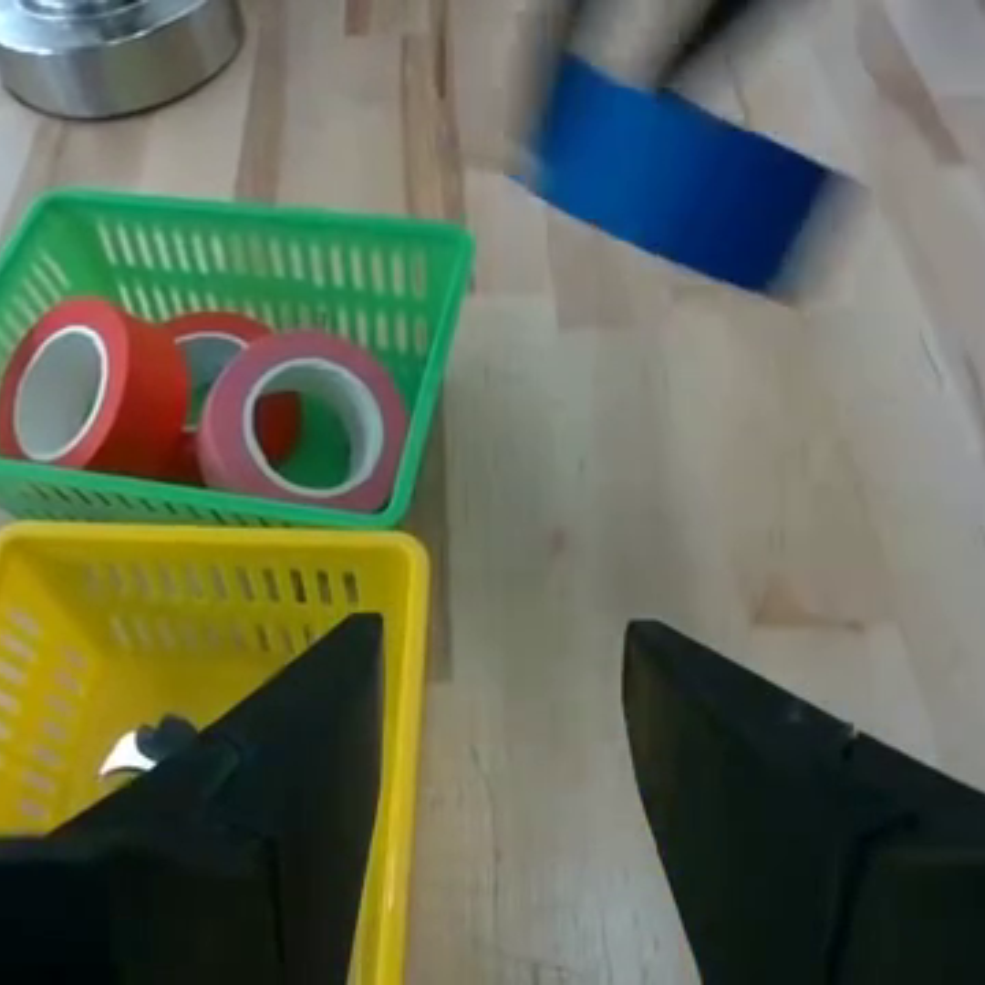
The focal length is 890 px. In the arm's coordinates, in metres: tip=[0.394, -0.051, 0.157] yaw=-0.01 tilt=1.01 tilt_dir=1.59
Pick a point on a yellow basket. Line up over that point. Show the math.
Yellow basket: at (9, 682)
Spot straight below the gripper: (490, 929)
Error right in the picture ~ -0.122 m
Error up in the picture ~ 0.050 m
Picture right, in the arm's axes = (cos(yaw), sin(yaw)) = (cos(-0.01), sin(-0.01)) = (1.000, -0.010)
Picture up, in the arm's axes = (-sin(yaw), cos(yaw)) = (0.010, 1.000)
Move = error right * picture right + error up * picture up = -0.122 * (1.000, -0.010) + 0.050 * (0.010, 1.000) = (-0.121, 0.051) m
New position = tip + move = (0.394, -0.051) + (-0.121, 0.051) = (0.273, 0.000) m
Length of the move = sqrt((-0.121)**2 + 0.051**2) = 0.131 m
Lined up before the move (within 0.02 m)? 0.131 >= 0.02, so no
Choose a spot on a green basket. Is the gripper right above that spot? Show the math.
Green basket: at (365, 247)
Spot straight below the gripper: (490, 929)
Error right in the picture ~ -0.033 m
Error up in the picture ~ 0.187 m
Picture right, in the arm's axes = (cos(yaw), sin(yaw)) = (cos(-0.01), sin(-0.01)) = (1.000, -0.010)
Picture up, in the arm's axes = (-sin(yaw), cos(yaw)) = (0.010, 1.000)
Move = error right * picture right + error up * picture up = -0.033 * (1.000, -0.010) + 0.187 * (0.010, 1.000) = (-0.031, 0.187) m
New position = tip + move = (0.394, -0.051) + (-0.031, 0.187) = (0.363, 0.136) m
Length of the move = sqrt((-0.031)**2 + 0.187**2) = 0.190 m
Lined up (within 0.02 m)? 0.190 >= 0.02, so no
